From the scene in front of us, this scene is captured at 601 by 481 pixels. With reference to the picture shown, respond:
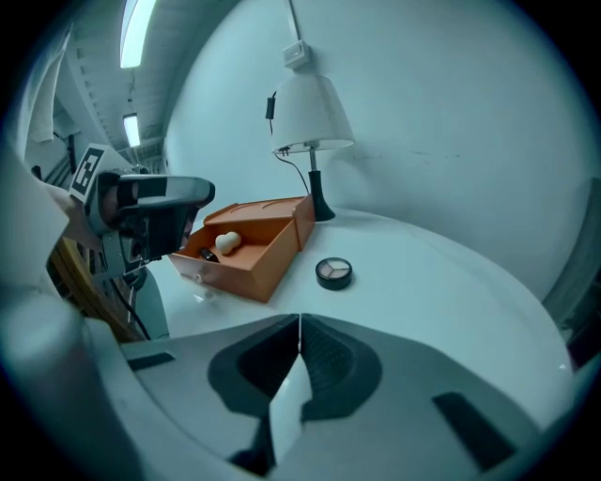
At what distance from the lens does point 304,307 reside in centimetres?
15.7

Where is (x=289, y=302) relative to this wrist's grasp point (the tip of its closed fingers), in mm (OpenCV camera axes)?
(-8, 20, 61)

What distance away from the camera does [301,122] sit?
0.24 meters

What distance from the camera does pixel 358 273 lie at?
0.19 meters

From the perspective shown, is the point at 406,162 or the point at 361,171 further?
the point at 361,171

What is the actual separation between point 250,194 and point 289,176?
0.34m

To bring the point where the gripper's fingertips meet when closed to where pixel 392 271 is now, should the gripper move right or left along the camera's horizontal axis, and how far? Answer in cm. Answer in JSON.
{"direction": "right", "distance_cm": 13.7}

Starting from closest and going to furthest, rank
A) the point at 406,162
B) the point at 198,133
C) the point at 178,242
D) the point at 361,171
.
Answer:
the point at 178,242
the point at 406,162
the point at 361,171
the point at 198,133

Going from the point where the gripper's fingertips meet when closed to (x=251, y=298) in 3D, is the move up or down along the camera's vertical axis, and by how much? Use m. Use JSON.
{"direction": "down", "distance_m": 0.020}

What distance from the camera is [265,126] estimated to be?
514 mm

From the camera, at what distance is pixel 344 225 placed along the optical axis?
0.34 metres

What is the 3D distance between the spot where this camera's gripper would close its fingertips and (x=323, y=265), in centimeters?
9.7

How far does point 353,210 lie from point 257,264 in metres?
0.39

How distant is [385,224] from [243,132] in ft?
2.58

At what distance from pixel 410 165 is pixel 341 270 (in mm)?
372

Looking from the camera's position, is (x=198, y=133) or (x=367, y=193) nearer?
(x=367, y=193)

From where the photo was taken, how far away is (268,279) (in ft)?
0.56

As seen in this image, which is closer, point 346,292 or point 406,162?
point 346,292

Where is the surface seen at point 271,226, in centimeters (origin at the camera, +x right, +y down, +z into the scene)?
(-5.6, -3.0, 26.3)

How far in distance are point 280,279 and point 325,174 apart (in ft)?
1.38

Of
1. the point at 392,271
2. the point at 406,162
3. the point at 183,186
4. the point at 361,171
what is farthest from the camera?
the point at 361,171

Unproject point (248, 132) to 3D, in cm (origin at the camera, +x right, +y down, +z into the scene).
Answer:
(-26.8, -55.2, 58.4)

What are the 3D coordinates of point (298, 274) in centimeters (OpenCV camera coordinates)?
(-0.5, 4.8, 20.9)

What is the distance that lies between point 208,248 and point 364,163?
49.7 cm

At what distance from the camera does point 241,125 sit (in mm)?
583

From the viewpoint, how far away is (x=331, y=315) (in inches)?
5.65

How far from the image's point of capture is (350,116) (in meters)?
0.33
